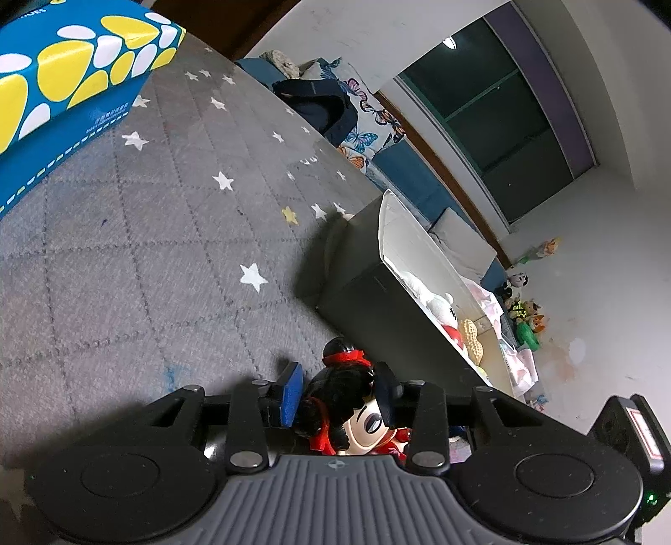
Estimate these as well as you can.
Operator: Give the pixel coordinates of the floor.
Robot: <203, 279>
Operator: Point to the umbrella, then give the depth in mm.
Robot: Not visible.
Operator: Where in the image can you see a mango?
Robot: Mango not visible.
